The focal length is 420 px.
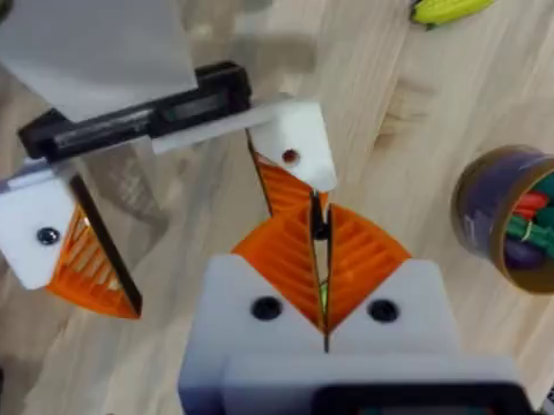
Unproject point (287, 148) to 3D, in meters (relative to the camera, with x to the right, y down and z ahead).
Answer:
(0.006, -0.032, 0.226)

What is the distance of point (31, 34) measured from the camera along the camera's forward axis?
12.2 cm

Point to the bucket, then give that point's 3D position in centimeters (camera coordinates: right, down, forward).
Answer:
(539, 219), at (26.9, 1.3, 41.2)

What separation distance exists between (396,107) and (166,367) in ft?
1.215

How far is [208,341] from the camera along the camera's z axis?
133 mm

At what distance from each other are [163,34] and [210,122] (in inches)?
2.35

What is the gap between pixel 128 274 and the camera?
255mm

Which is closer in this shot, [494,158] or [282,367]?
[282,367]

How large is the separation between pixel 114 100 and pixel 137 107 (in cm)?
1.3

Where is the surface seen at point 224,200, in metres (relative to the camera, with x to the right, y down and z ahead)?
(-0.051, -0.007, 0.421)

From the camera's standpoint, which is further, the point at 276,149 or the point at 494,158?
the point at 494,158

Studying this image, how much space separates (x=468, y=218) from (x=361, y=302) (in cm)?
32.4

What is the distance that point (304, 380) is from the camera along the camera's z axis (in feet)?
0.356

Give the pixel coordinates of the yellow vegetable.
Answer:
(449, 9)

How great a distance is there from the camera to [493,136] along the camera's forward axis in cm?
44.2

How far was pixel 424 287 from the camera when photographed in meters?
0.148

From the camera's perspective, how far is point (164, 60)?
0.526ft

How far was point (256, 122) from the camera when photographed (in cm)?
20.6

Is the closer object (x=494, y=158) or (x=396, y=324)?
(x=396, y=324)
